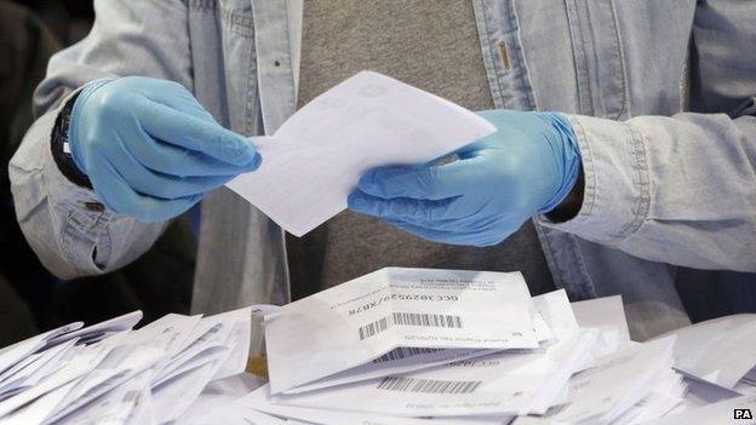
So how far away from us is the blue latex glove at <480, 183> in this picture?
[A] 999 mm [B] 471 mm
A
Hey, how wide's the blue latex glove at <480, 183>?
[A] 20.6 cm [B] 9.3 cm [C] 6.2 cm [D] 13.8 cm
B
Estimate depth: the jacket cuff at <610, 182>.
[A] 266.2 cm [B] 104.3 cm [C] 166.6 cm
B
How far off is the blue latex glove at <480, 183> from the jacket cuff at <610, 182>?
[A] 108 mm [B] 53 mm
A
